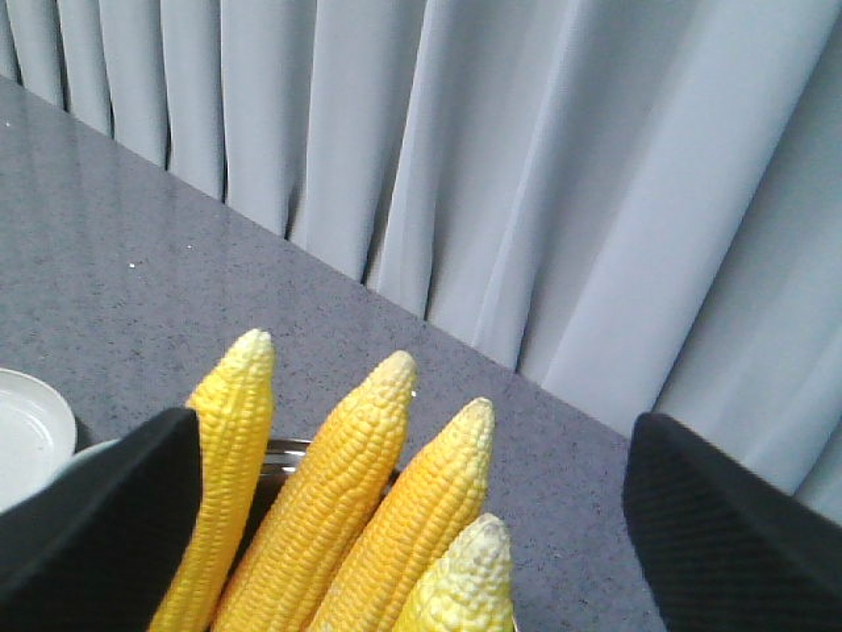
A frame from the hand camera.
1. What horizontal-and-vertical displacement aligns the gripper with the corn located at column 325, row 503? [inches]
left by 1.8, then down by 5.4
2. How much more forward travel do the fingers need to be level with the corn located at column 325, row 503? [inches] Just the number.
6.3
